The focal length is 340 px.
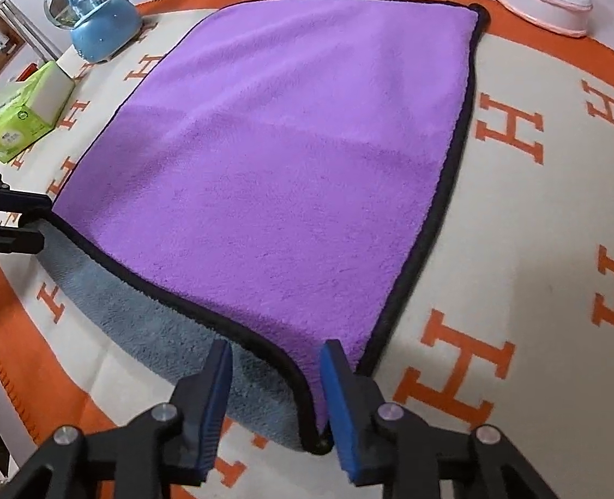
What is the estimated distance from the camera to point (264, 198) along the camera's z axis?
182mm

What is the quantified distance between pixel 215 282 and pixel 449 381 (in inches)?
4.94

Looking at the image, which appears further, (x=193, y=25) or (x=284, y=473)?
(x=193, y=25)

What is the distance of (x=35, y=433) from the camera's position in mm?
160

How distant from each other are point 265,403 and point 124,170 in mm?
202

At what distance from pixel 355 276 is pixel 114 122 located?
0.256 meters

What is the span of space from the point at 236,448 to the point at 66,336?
0.486 feet

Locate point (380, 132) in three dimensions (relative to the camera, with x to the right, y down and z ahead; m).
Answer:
(0.043, -0.067, 0.180)

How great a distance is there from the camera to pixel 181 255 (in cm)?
18.1

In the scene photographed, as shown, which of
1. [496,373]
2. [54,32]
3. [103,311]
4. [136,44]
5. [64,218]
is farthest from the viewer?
[54,32]

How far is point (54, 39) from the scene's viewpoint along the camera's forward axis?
1040 mm

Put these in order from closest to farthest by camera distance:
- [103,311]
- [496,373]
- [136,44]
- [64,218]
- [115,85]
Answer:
[496,373], [103,311], [64,218], [115,85], [136,44]

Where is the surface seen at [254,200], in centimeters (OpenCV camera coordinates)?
(-2.9, -2.7, 18.3)

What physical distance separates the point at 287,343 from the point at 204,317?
0.041 m

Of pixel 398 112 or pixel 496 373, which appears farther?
pixel 398 112

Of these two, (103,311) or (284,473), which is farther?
(103,311)

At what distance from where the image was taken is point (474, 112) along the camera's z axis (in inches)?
6.97

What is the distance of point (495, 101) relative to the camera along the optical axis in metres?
0.177

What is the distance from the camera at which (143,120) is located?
241 mm

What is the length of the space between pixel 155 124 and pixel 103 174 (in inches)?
2.33

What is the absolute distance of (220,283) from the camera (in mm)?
169

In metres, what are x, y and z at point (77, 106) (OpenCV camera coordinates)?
(-0.274, -0.179, 0.308)

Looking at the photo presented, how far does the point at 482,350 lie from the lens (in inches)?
5.15
